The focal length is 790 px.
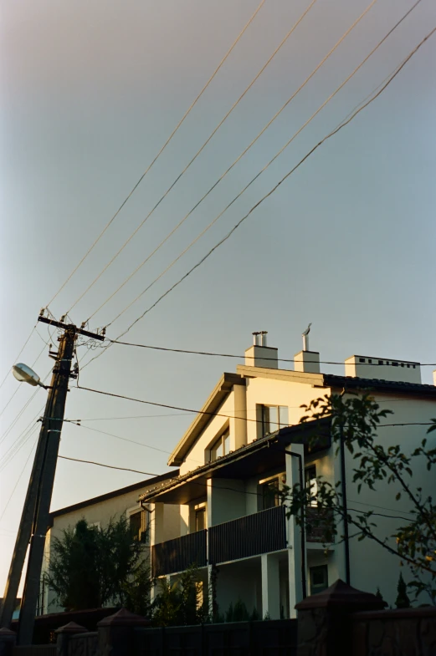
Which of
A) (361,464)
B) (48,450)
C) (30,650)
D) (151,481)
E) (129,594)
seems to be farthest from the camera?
(151,481)

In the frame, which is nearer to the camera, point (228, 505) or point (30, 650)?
point (30, 650)

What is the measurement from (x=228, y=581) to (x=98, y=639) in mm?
14460

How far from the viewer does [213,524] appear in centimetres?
2556

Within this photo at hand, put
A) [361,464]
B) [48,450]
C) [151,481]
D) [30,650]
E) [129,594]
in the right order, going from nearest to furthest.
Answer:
[361,464] → [30,650] → [48,450] → [129,594] → [151,481]

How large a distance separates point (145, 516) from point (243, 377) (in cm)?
1027

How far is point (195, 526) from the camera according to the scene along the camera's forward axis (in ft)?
99.3

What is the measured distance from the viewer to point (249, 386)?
2680 cm

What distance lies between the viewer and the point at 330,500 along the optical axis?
8547 millimetres

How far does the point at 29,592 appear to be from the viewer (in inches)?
714

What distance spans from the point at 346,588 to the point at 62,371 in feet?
47.6

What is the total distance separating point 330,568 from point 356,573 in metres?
0.72

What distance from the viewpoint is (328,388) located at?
2220 centimetres

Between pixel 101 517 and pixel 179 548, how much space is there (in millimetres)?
10341

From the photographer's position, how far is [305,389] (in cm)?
2320

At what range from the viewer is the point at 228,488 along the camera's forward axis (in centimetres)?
2608

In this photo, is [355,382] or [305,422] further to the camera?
[355,382]

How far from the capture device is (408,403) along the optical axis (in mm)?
23078

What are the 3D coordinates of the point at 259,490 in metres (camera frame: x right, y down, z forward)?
(1.36, 5.32, 25.69)

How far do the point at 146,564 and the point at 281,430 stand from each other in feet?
51.2

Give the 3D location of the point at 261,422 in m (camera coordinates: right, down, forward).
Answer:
(1.42, 3.09, 25.78)

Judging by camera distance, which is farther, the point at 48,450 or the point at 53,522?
the point at 53,522

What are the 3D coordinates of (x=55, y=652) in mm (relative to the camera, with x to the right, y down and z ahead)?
(-2760, 5520, 13398)
